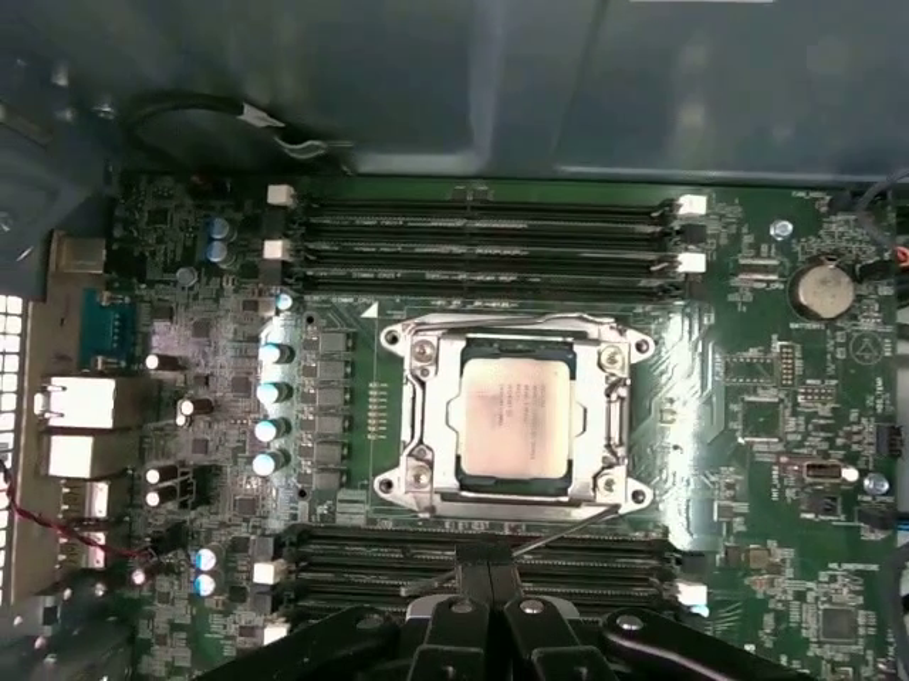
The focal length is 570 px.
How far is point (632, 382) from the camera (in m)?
0.211
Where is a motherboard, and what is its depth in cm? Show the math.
Position in the image: (402, 368)
Endpoints: (144, 427), (896, 429)
Size in the image = √((896 − 144)² + (429 − 427)²) = 752 px
Physical size ≈ 28.2 cm
Distance = focal length × physical size ÷ size in the image = 570 × 28.2 ÷ 752 = 21.4 cm
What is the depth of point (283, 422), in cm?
21.4
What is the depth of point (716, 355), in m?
0.211
